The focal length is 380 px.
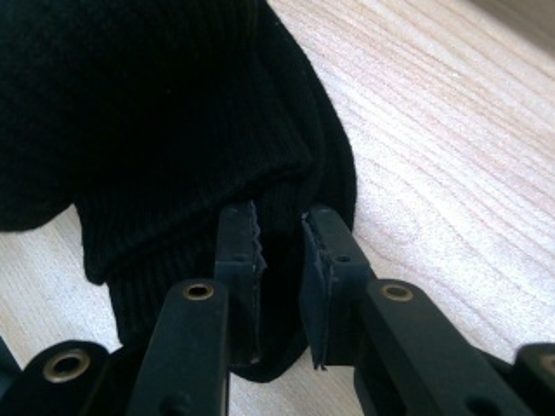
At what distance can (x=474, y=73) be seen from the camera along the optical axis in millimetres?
118

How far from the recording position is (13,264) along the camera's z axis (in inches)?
5.48

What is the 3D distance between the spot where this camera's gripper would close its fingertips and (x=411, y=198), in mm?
42

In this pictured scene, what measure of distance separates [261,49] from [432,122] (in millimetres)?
56

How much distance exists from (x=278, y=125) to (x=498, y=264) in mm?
72

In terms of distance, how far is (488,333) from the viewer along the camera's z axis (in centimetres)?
10.7

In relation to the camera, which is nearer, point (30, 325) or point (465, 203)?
point (465, 203)

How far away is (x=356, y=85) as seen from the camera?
0.408 feet

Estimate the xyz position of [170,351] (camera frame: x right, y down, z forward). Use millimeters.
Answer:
(-14, 18, 47)

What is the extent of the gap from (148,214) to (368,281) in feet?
0.187

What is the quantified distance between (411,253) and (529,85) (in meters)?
0.059

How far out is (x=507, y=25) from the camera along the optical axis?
118 millimetres

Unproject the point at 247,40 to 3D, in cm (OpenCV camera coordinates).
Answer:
(-0.8, -4.4, 9.9)

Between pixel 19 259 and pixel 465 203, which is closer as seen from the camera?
pixel 465 203

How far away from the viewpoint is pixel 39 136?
0.262 ft

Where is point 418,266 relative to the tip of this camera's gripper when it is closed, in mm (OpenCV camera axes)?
(42, 10, 0)

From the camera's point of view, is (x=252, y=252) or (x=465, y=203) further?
(x=465, y=203)

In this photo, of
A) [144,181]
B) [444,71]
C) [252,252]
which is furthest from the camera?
[444,71]

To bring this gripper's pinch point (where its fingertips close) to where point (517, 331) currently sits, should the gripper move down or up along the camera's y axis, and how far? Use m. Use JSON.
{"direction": "down", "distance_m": 0.027}

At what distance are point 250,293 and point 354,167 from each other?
64 mm

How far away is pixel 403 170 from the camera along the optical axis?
11.8cm

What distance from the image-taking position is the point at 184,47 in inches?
3.25

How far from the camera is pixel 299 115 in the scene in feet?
0.328

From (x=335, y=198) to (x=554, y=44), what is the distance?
0.077 metres

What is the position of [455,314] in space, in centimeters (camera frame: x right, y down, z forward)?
(4.9, 3.0, 11.0)

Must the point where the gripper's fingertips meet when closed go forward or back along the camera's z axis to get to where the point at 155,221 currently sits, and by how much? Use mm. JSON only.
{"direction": "back", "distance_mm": 20}

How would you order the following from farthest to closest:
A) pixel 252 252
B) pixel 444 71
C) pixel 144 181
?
pixel 444 71 > pixel 144 181 > pixel 252 252
